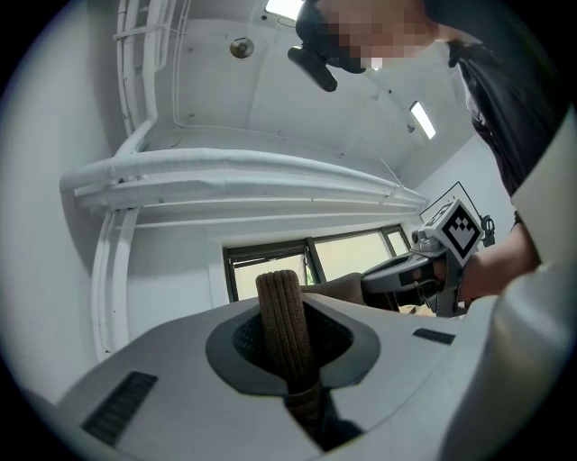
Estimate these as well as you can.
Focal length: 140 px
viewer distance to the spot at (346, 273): 5.4 feet.
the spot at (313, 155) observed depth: 6.2 feet.
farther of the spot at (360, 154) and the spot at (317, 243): The spot at (360, 154).
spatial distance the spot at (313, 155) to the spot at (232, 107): 4.3 feet.
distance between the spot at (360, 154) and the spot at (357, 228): 5.7 feet.
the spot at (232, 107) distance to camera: 4.2 feet.
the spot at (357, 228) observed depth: 5.9 feet.
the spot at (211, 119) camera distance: 4.3 feet.
